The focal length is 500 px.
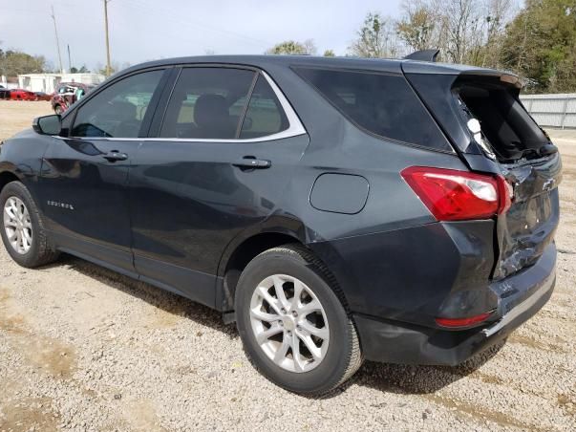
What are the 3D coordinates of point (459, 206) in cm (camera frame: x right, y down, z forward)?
(73, -4, 211)

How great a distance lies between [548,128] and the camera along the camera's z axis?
25.9m

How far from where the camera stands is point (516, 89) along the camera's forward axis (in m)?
3.00

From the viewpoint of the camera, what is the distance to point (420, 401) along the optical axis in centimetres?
265

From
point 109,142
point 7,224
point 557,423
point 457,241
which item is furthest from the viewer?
point 7,224

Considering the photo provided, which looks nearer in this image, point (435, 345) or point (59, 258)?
point (435, 345)

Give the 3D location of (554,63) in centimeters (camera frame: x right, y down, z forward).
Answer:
(2078, -1188, 3890)

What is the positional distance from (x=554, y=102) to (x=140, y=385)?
91.3 feet

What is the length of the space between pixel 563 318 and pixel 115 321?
3.19 meters

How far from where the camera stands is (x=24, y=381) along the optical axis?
271cm

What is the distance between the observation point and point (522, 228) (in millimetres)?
2484

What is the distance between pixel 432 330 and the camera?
2240 millimetres

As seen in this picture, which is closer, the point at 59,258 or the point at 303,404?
the point at 303,404

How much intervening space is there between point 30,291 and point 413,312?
3085 mm

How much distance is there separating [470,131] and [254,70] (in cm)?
130

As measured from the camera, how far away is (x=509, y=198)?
218cm

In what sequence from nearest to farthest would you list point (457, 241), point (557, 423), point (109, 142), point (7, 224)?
1. point (457, 241)
2. point (557, 423)
3. point (109, 142)
4. point (7, 224)

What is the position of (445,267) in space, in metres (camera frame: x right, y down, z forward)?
(0.67, 0.22, 2.11)

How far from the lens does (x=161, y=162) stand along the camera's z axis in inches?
120

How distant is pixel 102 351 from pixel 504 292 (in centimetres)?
232

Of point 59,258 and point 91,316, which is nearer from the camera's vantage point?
point 91,316

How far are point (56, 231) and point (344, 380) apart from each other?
2697 mm

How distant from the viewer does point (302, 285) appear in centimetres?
252
